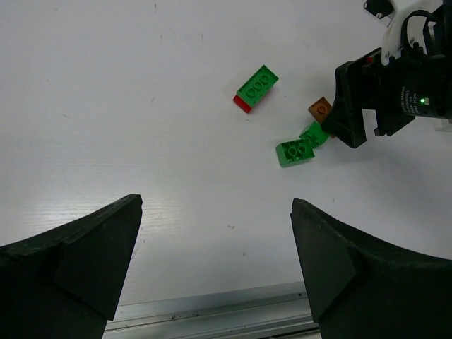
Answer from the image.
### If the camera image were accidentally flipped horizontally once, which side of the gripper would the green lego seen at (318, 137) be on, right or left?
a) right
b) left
b) left

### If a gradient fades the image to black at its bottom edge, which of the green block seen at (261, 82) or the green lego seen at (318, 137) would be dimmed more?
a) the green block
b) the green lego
b) the green lego

